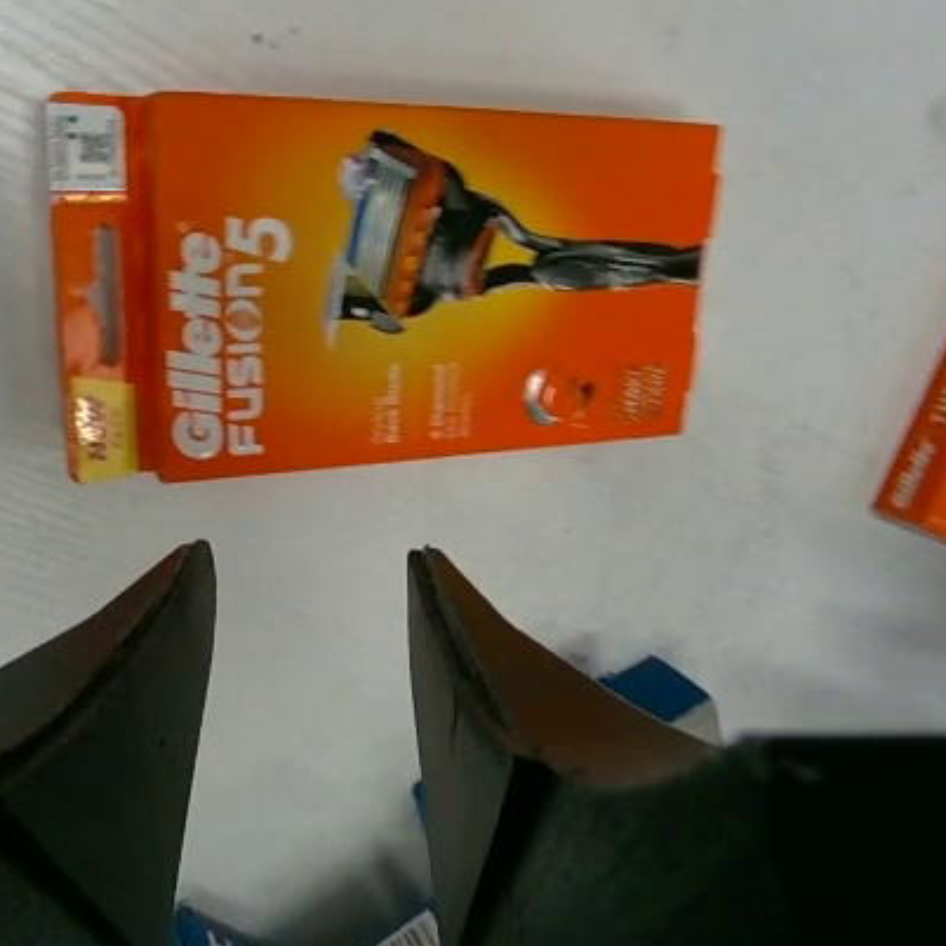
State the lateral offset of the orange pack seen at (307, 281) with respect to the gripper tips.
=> left by 7 mm
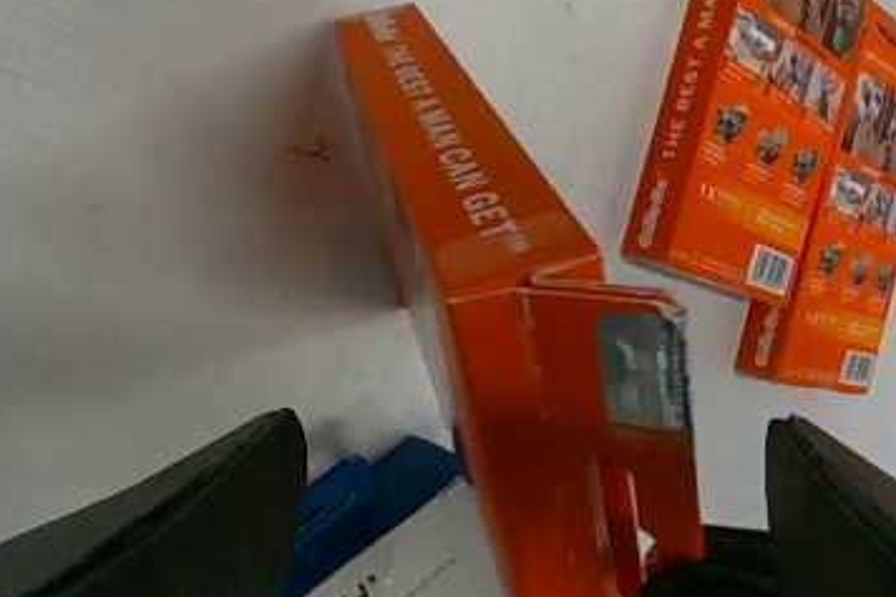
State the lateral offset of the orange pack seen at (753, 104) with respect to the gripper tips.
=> right by 77 mm
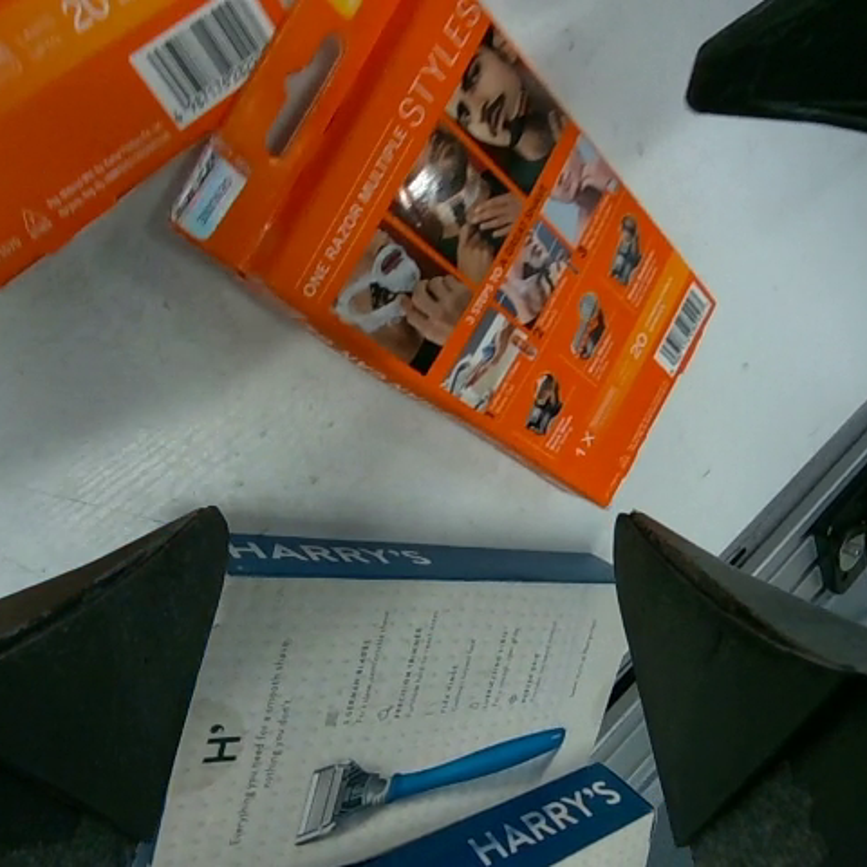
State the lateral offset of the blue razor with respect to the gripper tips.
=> left by 29 mm
